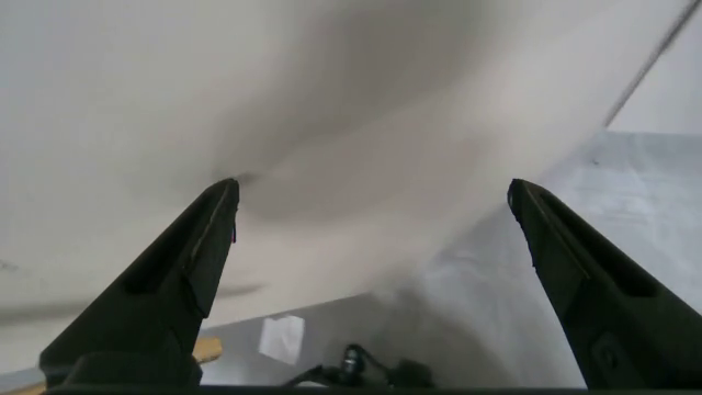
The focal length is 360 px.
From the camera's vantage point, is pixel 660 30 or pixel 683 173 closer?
pixel 660 30

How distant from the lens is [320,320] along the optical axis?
2.566 feet

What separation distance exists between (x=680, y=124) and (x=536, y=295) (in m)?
0.321

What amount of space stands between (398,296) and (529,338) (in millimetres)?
238

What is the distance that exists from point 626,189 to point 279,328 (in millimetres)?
728

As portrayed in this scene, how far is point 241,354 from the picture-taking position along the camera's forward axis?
86.0 cm

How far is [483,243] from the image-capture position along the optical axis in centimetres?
66.6

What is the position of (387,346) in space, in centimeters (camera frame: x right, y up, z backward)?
(7.5, -29.7, -70.6)

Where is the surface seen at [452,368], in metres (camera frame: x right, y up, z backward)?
(0.187, -0.315, -0.651)

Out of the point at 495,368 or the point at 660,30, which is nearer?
the point at 660,30

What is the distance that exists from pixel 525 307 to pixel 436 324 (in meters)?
0.161

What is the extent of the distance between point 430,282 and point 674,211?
40.4 cm

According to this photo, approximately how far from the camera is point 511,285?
2.074ft

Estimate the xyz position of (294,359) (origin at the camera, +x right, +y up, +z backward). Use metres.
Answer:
(-0.123, -0.365, -0.797)

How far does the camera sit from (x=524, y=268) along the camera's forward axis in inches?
24.83

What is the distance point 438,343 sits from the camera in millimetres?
667

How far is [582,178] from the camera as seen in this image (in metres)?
0.615

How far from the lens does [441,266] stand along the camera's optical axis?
69.1 cm

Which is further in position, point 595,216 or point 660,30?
point 595,216

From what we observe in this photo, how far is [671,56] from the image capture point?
0.338 m

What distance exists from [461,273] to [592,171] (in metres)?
0.286
